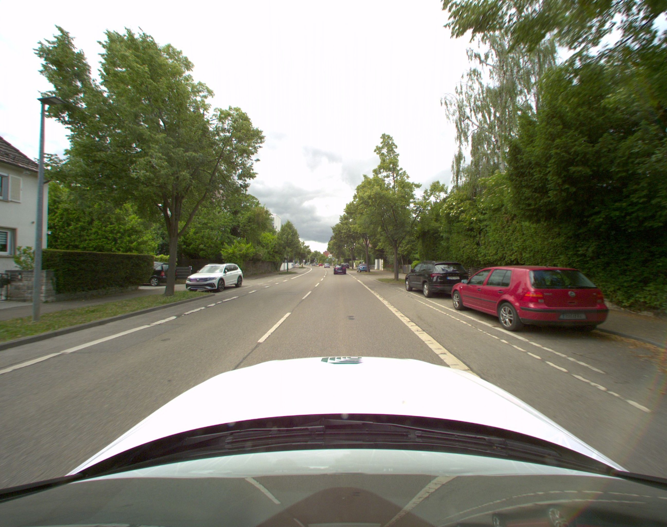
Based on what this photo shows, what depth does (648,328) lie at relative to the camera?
204 inches

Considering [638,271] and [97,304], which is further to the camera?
[97,304]

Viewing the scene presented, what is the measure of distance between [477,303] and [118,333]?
8990 mm

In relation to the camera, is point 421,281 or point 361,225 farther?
point 361,225

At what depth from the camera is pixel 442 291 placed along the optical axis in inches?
418

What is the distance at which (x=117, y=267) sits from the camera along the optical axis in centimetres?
1175

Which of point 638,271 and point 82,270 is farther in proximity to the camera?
point 82,270

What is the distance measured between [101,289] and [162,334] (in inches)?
343

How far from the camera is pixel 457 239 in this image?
15.3 m

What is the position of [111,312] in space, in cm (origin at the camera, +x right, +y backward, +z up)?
(-699, -771, -155)

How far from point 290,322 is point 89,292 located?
1031 centimetres

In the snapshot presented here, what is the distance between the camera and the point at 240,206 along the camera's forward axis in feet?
41.9

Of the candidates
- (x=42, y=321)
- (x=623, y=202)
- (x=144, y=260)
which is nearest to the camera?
(x=623, y=202)

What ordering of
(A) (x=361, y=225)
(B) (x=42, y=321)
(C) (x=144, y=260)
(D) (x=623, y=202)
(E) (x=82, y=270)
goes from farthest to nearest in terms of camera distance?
(A) (x=361, y=225), (C) (x=144, y=260), (E) (x=82, y=270), (B) (x=42, y=321), (D) (x=623, y=202)

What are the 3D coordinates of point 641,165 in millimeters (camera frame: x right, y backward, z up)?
(6001, -4936, 1885)

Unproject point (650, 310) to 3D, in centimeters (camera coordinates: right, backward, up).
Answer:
(792, -632, -122)

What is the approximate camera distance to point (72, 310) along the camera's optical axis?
8.07 metres

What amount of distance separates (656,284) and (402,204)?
10788 millimetres

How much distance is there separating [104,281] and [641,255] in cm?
1900

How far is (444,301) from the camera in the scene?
9.75m

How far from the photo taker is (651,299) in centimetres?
626

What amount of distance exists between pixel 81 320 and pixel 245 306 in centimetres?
431

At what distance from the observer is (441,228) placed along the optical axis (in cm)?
1842
